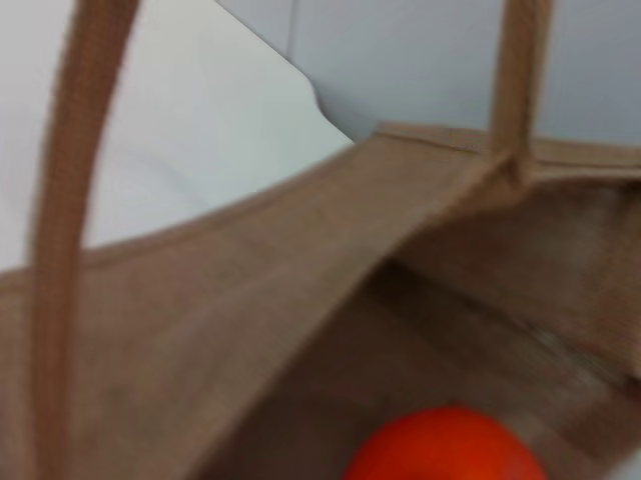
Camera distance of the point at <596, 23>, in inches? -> 13
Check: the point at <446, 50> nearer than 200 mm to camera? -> No
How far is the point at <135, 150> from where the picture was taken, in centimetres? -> 44
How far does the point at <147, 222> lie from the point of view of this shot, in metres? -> 0.40
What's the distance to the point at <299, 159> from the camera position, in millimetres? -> 465
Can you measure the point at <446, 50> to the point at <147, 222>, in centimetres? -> 23
